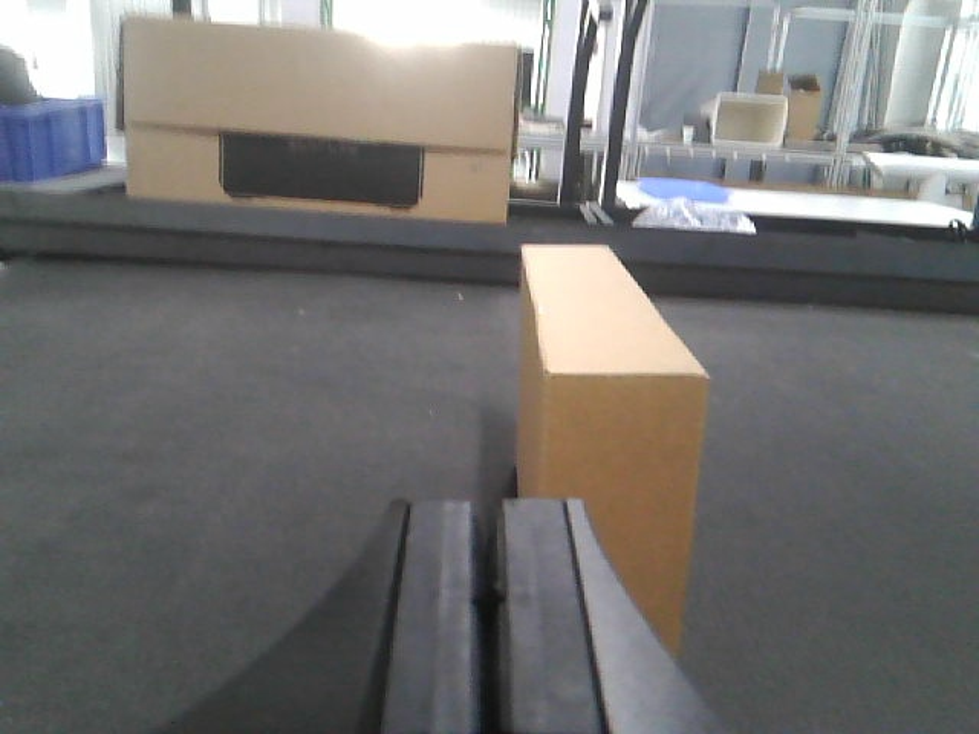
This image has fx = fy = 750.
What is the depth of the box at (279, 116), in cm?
92.2
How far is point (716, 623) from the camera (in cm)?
37.1
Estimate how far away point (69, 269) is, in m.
0.909
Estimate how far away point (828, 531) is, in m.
0.454
